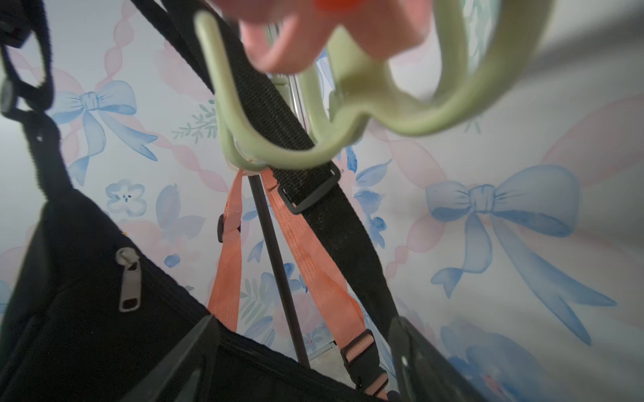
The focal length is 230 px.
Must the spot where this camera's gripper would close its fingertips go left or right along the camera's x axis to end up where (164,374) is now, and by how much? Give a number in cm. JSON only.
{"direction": "left", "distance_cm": 4.1}

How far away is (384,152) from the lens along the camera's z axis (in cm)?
36.5

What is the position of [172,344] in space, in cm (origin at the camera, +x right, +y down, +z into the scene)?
(-8.8, 8.8, 14.7)

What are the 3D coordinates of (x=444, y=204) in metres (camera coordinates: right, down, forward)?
(0.179, 0.004, 0.293)

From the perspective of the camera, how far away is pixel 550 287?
216 millimetres

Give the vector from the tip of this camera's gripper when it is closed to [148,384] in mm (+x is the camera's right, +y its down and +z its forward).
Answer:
(-43, -5, -35)

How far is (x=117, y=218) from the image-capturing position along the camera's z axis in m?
0.456

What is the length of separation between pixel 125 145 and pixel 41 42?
37.9 cm

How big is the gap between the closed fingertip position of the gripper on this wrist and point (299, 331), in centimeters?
27.1

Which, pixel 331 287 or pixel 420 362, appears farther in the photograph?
pixel 331 287

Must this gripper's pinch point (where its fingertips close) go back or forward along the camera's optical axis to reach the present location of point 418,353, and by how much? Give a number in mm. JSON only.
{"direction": "back", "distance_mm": 22}

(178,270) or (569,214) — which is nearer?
(569,214)

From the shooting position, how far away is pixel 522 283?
9.30 inches

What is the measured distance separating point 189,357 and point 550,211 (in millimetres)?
291

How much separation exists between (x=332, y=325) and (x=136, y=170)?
1.560 ft

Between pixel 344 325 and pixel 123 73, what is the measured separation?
58.0cm

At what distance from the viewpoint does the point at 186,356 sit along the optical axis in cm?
7.0

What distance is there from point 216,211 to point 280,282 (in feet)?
0.951

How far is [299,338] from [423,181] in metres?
0.278

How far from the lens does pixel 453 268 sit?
0.996ft

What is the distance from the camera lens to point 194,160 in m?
0.509

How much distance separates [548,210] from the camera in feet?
0.669

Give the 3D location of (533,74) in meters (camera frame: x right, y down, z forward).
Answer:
(0.194, -0.101, 0.193)

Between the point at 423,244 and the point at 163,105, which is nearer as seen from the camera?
the point at 423,244

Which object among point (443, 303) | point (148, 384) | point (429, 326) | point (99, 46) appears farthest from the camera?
point (99, 46)

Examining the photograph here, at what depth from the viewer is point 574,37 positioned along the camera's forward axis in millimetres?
169

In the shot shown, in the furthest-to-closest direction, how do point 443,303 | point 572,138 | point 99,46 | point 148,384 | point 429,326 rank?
point 99,46
point 429,326
point 443,303
point 572,138
point 148,384
